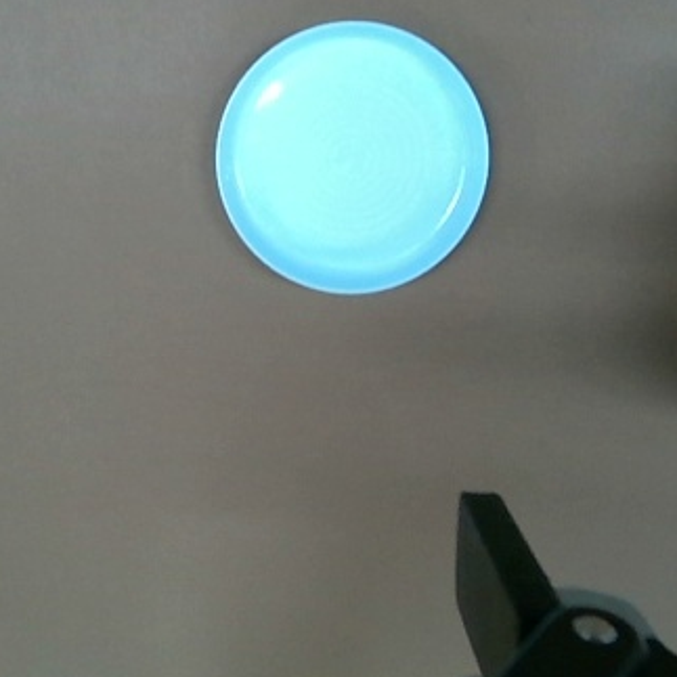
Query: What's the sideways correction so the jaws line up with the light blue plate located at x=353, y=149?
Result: Right 6.8 cm.
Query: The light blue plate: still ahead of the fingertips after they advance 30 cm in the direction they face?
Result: Yes.
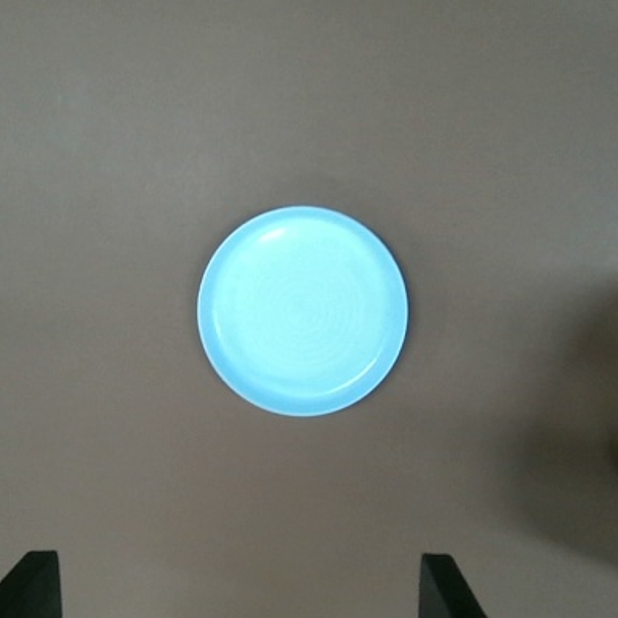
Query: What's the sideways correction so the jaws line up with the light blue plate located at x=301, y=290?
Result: Right 3.1 cm.
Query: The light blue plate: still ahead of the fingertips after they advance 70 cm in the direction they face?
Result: No.
